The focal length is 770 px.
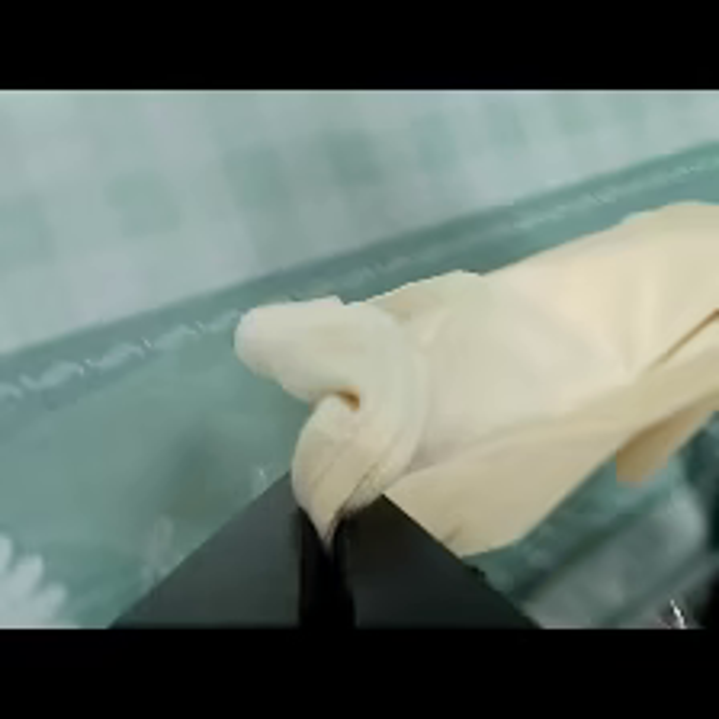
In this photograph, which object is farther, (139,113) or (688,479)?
(688,479)

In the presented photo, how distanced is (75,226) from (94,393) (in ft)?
0.316

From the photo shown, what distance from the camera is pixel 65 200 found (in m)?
0.437

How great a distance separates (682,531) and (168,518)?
440 millimetres

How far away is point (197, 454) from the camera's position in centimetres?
45.0

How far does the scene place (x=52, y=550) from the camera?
15.80 inches

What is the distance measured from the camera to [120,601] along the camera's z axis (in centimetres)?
41.5

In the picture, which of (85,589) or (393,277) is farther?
(393,277)

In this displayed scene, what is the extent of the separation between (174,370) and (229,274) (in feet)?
0.237

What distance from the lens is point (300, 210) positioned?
514 millimetres

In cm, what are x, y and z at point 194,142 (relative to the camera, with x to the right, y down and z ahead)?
(-8.8, -14.4, 48.3)

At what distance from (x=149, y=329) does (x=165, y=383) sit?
0.109ft

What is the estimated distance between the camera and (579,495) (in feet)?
1.944

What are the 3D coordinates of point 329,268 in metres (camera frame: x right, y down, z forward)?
(-0.004, -0.070, 0.518)

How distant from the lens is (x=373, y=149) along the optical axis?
55.2 centimetres

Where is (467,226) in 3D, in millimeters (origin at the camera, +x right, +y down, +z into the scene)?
(100, -111, 584)

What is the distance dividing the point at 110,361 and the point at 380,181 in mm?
236

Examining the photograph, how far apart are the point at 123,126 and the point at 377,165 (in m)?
0.180

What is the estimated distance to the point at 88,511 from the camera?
41.4cm

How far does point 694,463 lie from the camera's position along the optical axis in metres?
0.664
